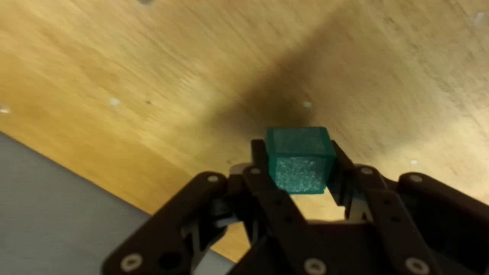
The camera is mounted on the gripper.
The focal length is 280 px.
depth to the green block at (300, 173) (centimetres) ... 14.8
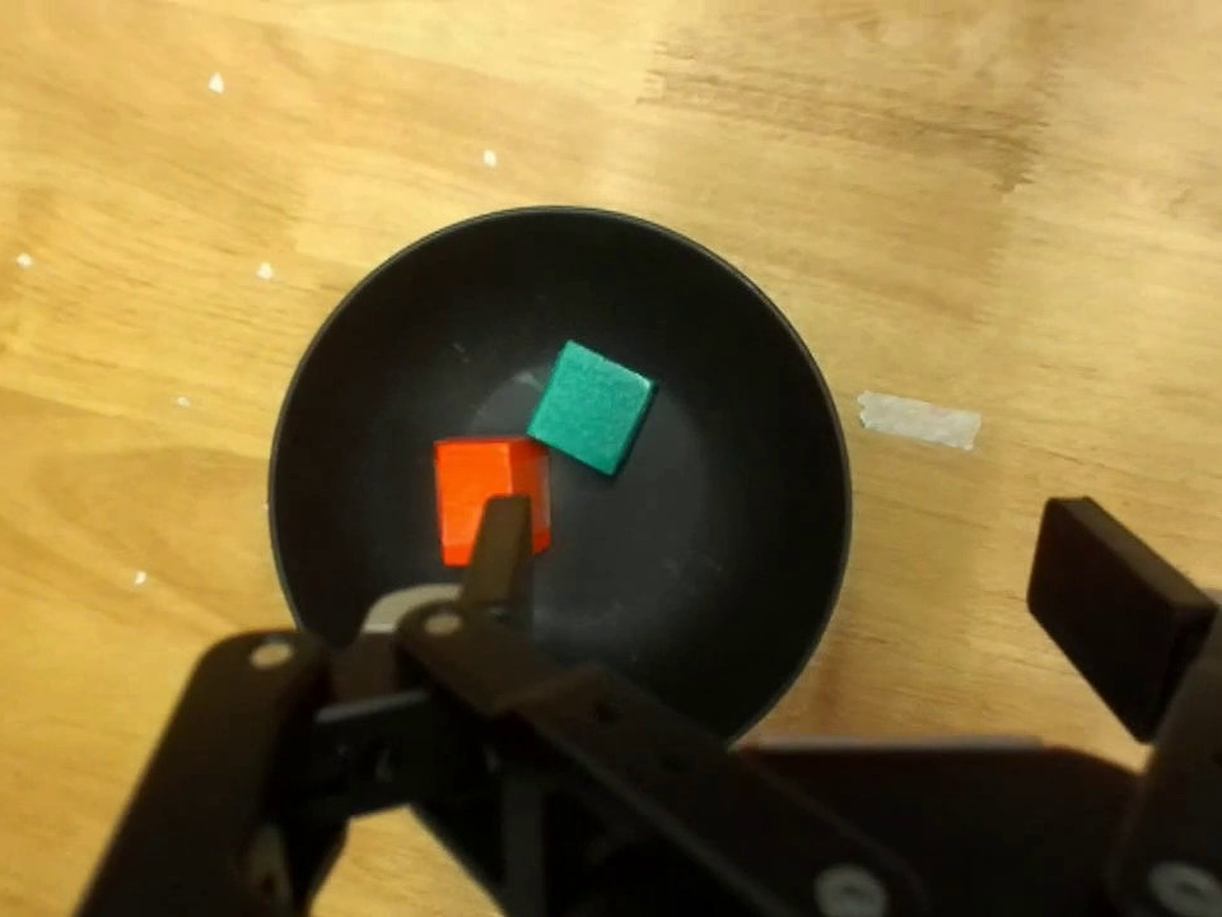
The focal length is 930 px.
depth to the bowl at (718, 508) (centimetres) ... 32.8
